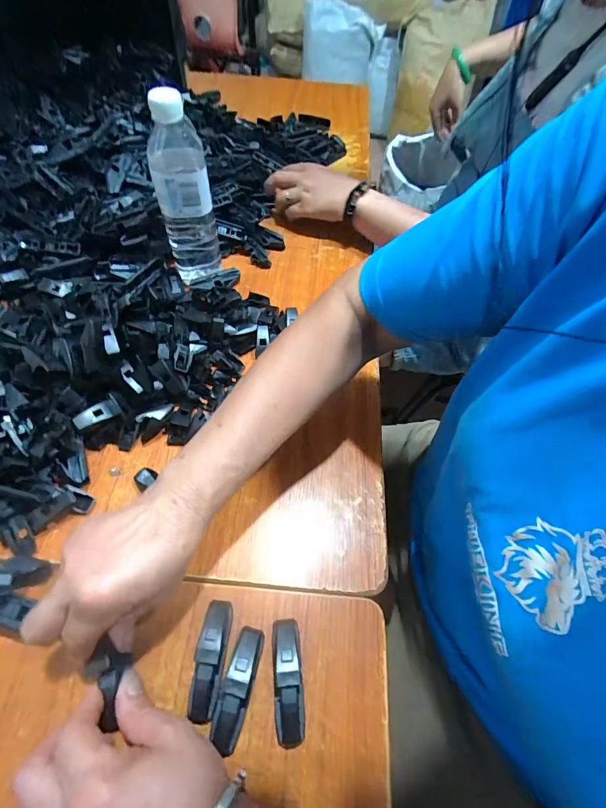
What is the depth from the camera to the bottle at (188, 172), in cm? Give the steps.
Edges: (161, 86), (200, 280)
Actual size across the line of sight ≈ 24.4 cm
Size in the image = √((200 − 161)² + (280 − 86)²) = 198 px
Focal length ≈ 380 px
Depth = focal length × actual size / size in the image = 380 × 24.4 / 198 = 46.8 cm
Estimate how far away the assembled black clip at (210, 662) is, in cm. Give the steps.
Edges: (220, 600), (197, 724)
Actual size across the line of sight ≈ 9.5 cm
Size in the image = √((220 − 197)² + (724 − 600)²) = 126 px
Depth = focal length × actual size / size in the image = 380 × 9.5 / 126 = 28.7 cm
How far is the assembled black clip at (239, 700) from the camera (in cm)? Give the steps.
Edges: (252, 628), (219, 753)
Actual size across the line of sight ≈ 9.5 cm
Size in the image = √((252 − 219)² + (753 − 628)²) = 129 px
Depth = focal length × actual size / size in the image = 380 × 9.5 / 129 = 28.0 cm
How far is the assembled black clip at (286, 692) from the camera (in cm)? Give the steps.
Edges: (286, 620), (291, 749)
Actual size across the line of sight ≈ 9.6 cm
Size in the image = √((291 − 286)² + (749 − 620)²) = 129 px
Depth = focal length × actual size / size in the image = 380 × 9.6 / 129 = 28.3 cm
